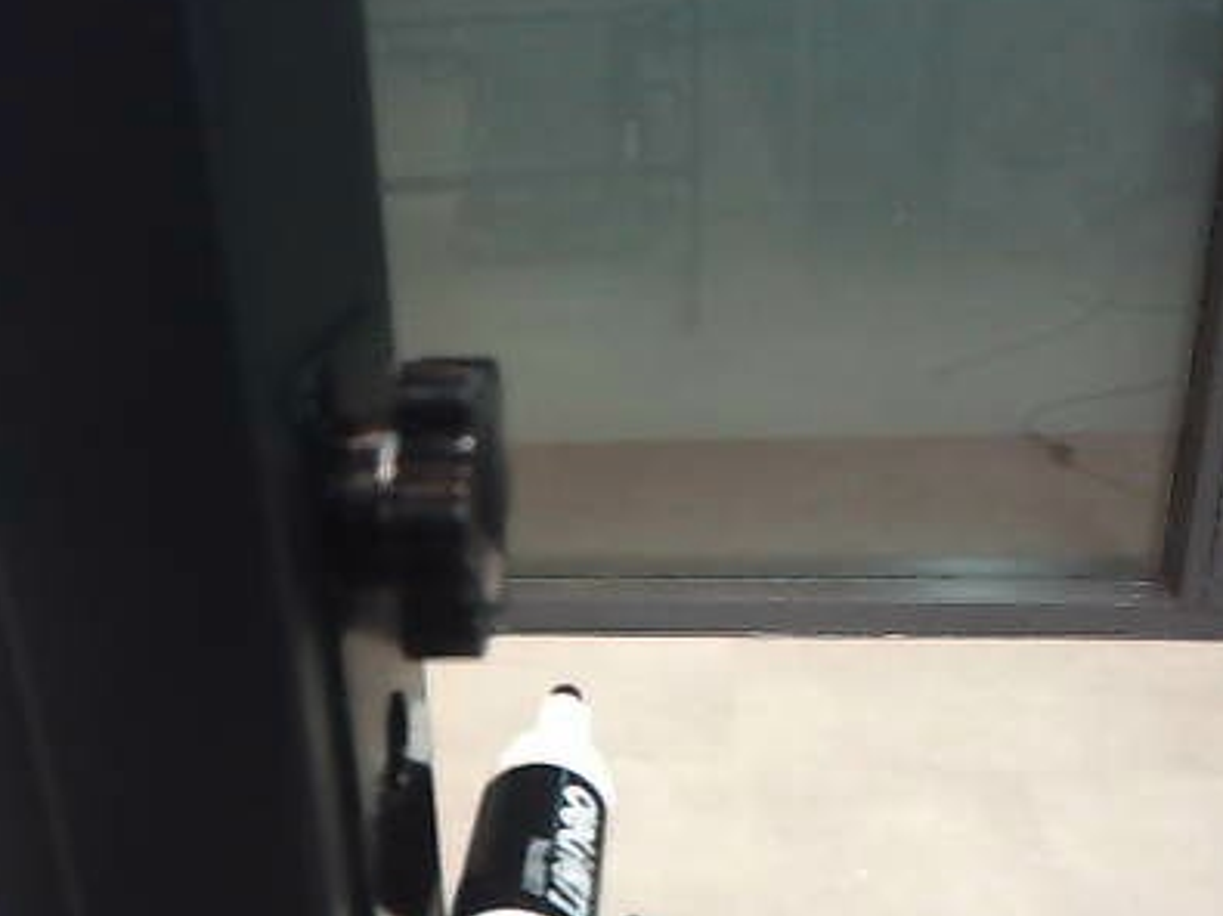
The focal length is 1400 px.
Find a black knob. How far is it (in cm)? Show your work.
Pixel: (425, 493)
Opposite edges: (422, 360), (422, 657)
Apparent size = 657 - 360 = 297 px
Real size ≈ 2.2 cm
Distance from the camera = focal length * real size / apparent size = 1400 * 2.2 / 297 = 10.4 cm
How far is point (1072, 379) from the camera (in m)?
1.678
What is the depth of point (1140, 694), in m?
1.679
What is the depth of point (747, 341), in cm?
170.9
